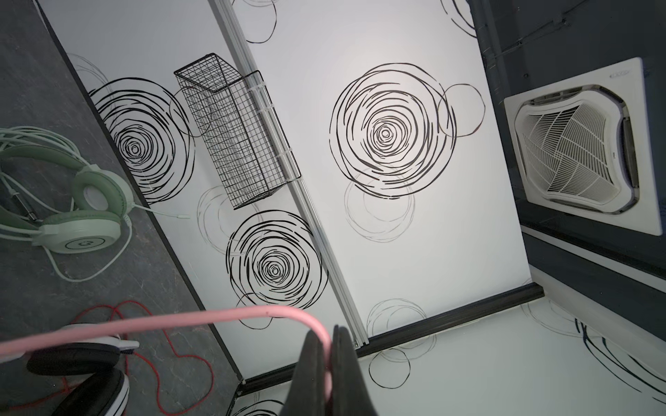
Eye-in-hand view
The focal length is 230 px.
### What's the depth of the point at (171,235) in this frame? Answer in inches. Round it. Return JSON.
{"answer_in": 27}

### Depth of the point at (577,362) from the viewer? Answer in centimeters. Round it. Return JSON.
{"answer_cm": 50}

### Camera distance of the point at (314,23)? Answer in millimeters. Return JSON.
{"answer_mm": 566}

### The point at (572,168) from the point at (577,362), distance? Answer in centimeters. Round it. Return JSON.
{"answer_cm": 176}

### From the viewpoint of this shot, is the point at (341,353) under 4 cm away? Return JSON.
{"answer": false}

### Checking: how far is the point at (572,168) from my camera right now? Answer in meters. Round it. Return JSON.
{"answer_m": 1.64}

